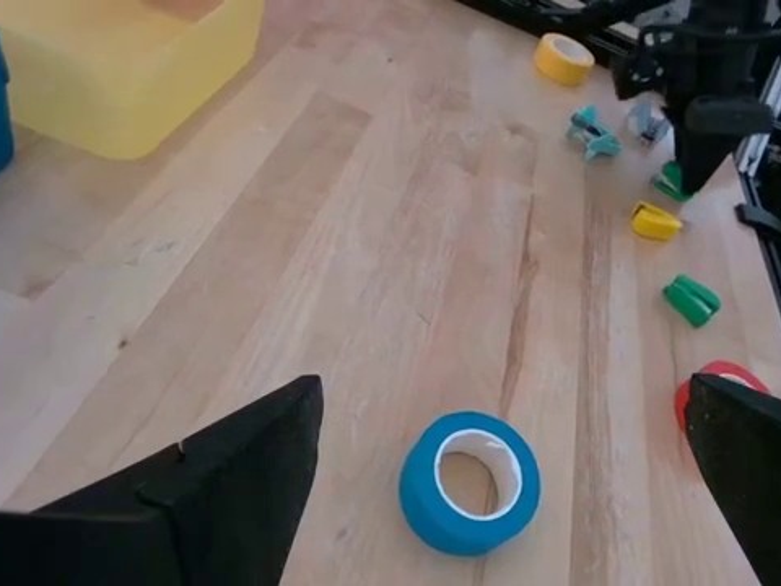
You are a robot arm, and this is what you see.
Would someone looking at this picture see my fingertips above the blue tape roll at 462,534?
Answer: Yes.
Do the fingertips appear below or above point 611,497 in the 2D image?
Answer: In the 2D image, the fingertips are above point 611,497.
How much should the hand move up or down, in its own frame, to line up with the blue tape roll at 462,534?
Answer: Move the gripper 11.2 centimetres down.
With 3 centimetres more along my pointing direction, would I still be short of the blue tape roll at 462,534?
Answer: Yes.
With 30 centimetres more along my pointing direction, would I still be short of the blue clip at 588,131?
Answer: Yes.
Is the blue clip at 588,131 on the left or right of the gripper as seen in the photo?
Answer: From what I can see, right.
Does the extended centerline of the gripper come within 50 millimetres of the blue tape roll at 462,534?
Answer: No.
